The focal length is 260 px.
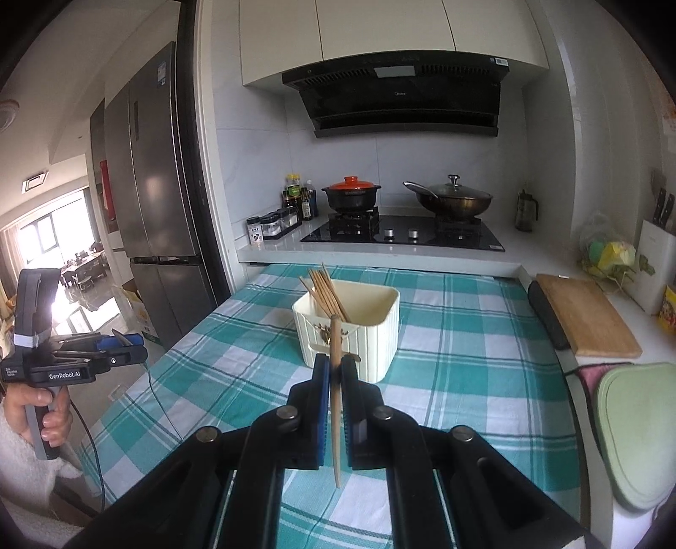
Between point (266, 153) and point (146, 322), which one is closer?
point (266, 153)

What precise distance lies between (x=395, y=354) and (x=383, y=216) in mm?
894

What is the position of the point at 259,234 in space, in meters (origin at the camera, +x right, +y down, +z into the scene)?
(-0.297, -0.230, 0.997)

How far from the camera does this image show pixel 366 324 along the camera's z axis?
497 millimetres

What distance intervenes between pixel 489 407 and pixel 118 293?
10.393 feet

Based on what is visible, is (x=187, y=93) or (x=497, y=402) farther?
(x=187, y=93)

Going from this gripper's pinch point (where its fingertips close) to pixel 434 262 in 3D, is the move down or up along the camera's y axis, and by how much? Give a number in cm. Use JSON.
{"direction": "up", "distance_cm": 12.6}

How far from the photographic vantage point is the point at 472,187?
105.7cm

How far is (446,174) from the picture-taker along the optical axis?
1078 millimetres

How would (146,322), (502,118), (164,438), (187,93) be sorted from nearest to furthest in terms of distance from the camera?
(164,438)
(187,93)
(502,118)
(146,322)

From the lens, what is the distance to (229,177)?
2.907ft

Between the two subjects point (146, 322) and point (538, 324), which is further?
point (146, 322)

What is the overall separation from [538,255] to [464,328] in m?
0.487

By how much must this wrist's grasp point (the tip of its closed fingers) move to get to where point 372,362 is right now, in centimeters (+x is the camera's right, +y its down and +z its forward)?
(6.1, 7.6, 26.8)

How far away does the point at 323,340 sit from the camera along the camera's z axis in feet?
1.354

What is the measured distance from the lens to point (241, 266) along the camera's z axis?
1.018 meters

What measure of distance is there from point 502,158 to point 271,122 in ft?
3.772

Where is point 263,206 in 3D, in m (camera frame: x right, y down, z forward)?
(-0.323, -0.394, 1.122)

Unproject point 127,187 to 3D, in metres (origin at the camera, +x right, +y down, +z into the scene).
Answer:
(-1.132, -0.574, 1.007)

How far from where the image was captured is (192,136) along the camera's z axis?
2.364 ft

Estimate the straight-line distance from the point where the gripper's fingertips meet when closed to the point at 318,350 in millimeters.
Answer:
315

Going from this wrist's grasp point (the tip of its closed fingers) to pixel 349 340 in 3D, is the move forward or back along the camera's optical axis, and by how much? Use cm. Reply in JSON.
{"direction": "forward", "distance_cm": 26.1}

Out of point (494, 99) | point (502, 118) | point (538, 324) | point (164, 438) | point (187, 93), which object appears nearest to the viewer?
point (164, 438)

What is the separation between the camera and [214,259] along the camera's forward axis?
0.964 meters

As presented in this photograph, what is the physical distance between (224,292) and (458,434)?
1.087 m

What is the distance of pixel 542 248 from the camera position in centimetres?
72.6

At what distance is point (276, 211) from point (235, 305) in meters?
0.574
